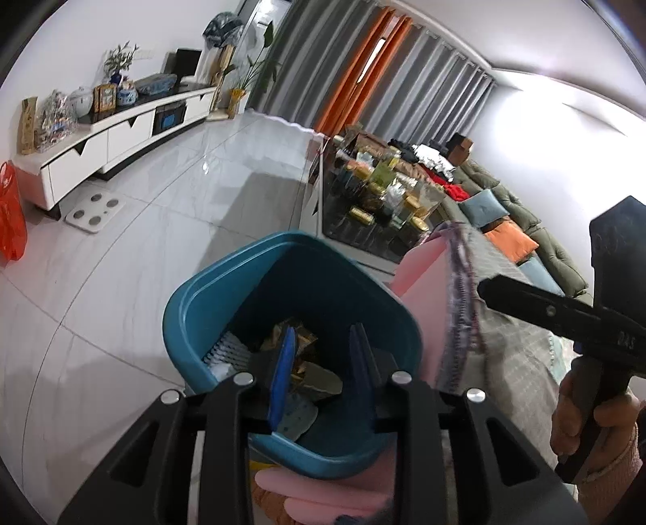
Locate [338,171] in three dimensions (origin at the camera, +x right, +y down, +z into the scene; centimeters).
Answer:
(6.5, -45.6, 111.0)

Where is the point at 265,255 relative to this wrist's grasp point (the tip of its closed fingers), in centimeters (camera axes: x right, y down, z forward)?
(-5.6, -4.8, 10.3)

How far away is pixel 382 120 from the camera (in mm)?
2942

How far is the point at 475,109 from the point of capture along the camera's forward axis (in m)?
2.619

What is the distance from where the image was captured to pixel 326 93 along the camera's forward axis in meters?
2.703

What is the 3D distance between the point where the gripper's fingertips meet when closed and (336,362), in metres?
0.211

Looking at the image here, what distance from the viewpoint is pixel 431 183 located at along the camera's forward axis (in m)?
2.156

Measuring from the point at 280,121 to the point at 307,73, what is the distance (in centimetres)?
77.2

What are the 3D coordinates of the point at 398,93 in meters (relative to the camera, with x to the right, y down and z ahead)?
(1.000, -2.367, 2.644)

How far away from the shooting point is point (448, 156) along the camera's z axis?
2.864m

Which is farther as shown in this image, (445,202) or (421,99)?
(421,99)

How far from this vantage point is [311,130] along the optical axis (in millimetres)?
3034

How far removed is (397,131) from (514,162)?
5.462 feet

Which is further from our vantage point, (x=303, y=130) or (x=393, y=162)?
(x=303, y=130)

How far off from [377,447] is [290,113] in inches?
139.16

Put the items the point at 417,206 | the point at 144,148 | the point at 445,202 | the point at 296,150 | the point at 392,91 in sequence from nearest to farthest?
the point at 417,206 → the point at 144,148 → the point at 445,202 → the point at 296,150 → the point at 392,91

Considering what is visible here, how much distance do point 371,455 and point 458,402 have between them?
96mm

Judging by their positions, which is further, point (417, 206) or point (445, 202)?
point (445, 202)

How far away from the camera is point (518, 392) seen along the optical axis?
0.463ft

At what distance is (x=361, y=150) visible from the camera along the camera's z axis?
65.43 inches

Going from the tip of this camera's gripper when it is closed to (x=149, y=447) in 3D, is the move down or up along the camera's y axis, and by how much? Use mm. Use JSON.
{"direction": "down", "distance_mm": 24}

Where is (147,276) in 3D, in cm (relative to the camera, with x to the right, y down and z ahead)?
(-70.2, 3.1, 80.2)

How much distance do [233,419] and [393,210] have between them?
1.033 meters

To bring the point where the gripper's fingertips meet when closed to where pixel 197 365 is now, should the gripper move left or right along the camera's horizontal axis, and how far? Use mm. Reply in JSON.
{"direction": "left", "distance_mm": 76}

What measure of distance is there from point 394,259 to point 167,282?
85.9 centimetres

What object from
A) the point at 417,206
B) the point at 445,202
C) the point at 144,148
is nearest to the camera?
the point at 417,206

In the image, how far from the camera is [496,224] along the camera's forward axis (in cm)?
179.2
